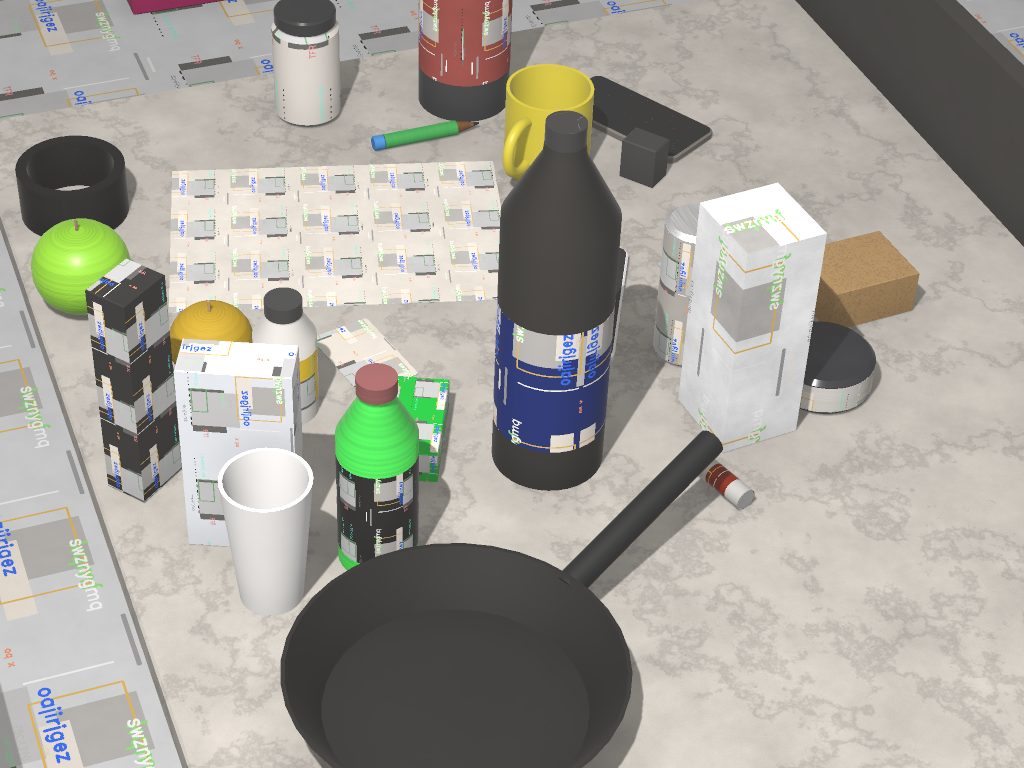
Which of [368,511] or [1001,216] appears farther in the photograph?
[1001,216]

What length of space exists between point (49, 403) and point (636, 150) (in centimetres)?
137.7

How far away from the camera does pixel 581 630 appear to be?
1525 millimetres

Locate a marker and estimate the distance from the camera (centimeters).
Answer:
(419, 134), 202.1 centimeters

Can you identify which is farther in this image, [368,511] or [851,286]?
[851,286]

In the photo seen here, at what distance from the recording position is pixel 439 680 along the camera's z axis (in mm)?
1510

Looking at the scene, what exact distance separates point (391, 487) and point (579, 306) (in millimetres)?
188

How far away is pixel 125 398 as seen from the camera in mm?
1580

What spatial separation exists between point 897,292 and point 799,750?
0.50 metres

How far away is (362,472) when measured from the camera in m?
1.52

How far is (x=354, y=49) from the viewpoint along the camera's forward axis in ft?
12.60

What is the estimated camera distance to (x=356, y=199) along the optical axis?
1956 millimetres

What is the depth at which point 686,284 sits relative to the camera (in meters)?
1.73

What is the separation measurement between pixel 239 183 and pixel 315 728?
2.200ft

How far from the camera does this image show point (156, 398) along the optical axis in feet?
5.26

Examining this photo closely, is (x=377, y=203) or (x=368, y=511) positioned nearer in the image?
(x=368, y=511)

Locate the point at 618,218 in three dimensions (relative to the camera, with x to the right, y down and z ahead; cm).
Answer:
(7.6, -11.9, 154.4)

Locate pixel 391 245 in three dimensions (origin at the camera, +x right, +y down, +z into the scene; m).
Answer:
(-0.107, -0.123, 1.905)
